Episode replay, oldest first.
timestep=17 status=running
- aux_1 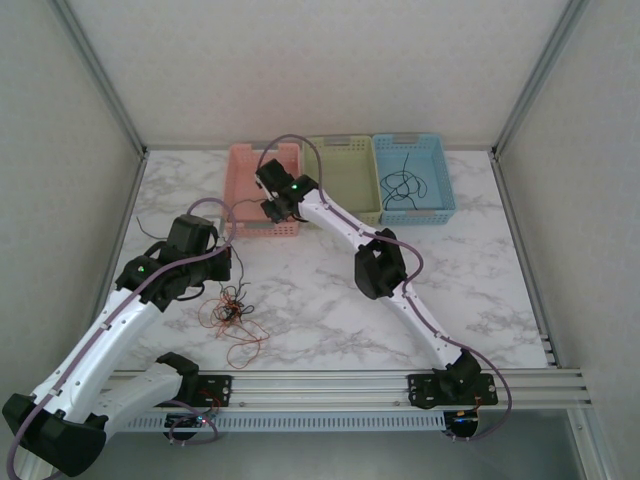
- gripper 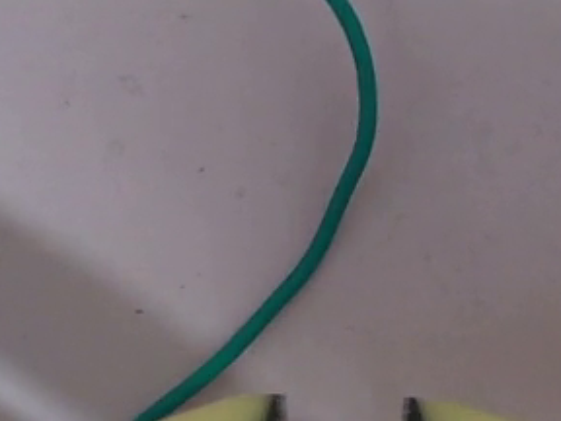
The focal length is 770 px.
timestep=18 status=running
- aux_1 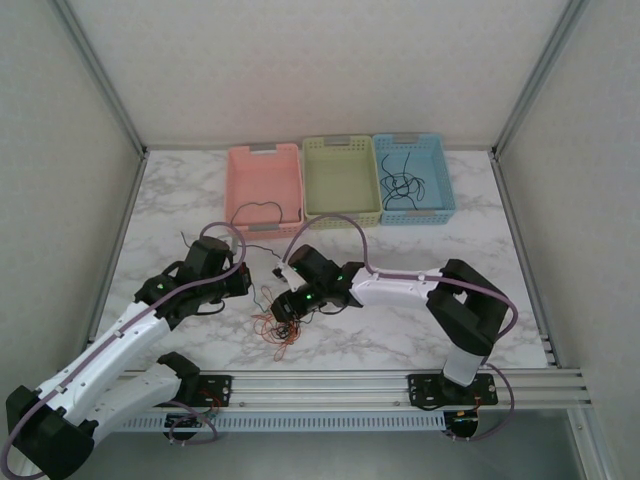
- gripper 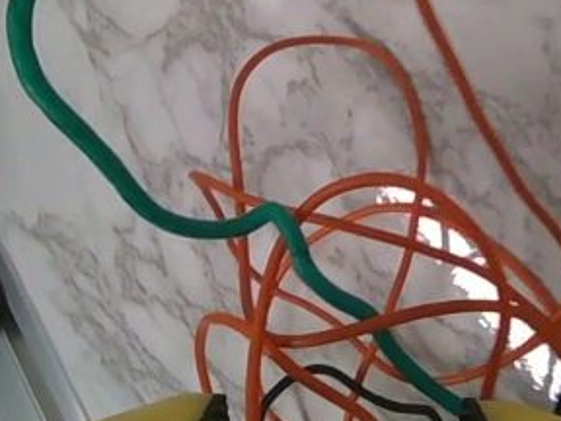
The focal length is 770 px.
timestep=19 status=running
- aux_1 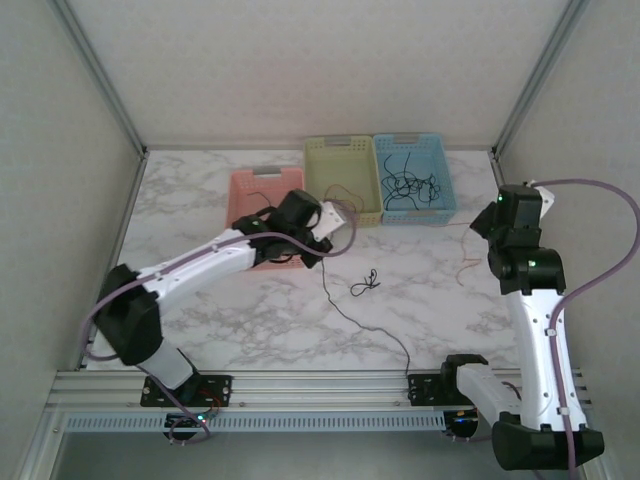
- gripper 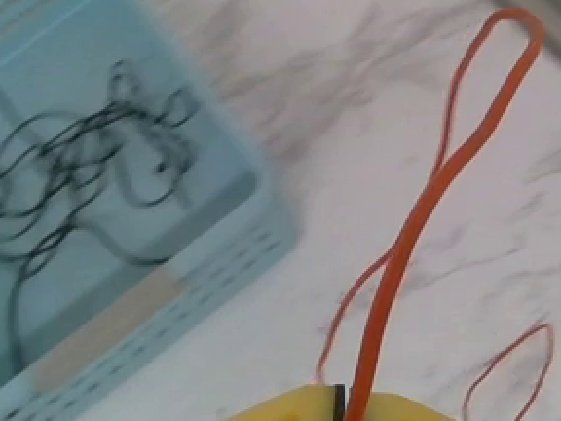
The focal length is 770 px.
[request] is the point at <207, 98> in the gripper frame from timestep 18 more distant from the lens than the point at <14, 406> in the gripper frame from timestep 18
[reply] No.
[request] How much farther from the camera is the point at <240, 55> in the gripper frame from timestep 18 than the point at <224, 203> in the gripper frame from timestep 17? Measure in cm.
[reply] 5.1 cm.
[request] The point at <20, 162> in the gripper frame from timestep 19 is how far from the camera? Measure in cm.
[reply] Around 52.1 cm.
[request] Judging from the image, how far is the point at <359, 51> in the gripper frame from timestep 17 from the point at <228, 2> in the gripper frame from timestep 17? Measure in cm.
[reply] Around 2.4 cm.
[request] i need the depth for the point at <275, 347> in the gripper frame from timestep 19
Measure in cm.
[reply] Around 42.0 cm.
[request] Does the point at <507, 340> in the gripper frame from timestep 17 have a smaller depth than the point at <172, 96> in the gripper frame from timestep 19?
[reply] Yes.
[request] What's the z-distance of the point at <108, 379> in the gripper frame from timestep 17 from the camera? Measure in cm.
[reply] Around 13.1 cm.
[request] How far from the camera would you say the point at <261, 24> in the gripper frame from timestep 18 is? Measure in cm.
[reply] Around 17.8 cm.
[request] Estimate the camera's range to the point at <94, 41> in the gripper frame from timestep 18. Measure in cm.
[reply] Around 21.7 cm.
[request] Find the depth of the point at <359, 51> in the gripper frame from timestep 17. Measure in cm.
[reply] Around 13.1 cm.
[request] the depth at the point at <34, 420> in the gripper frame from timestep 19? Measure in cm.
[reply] Around 41.1 cm.
